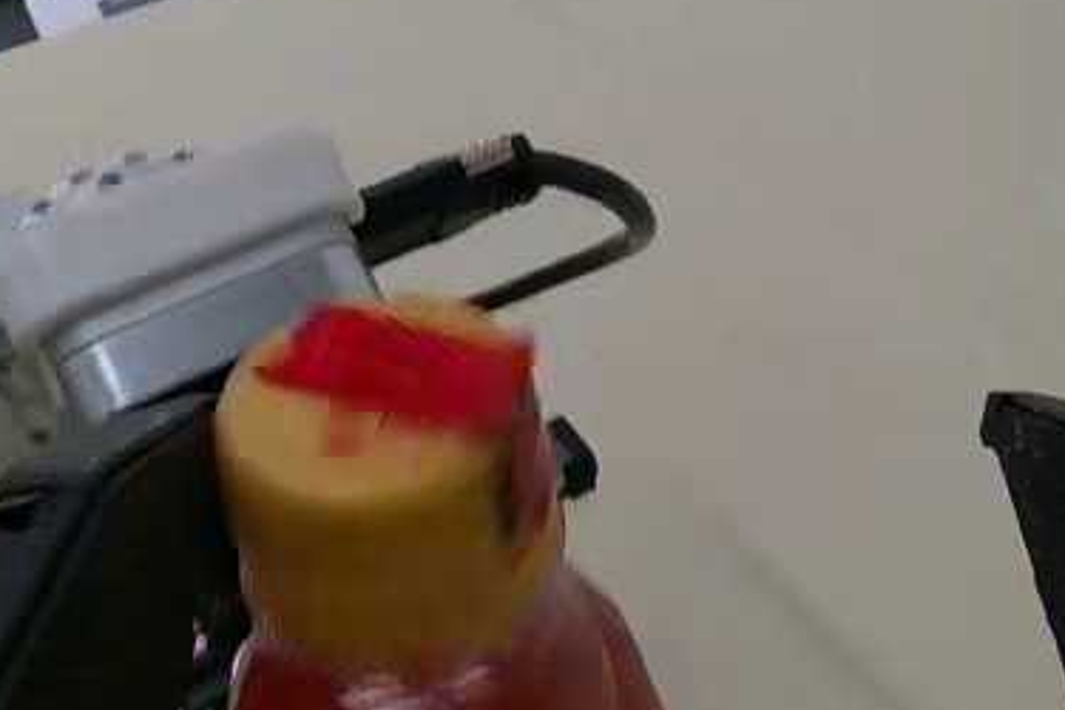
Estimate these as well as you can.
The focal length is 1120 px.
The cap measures 2.8 centimetres across.
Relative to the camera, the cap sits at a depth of 9.0 centimetres.
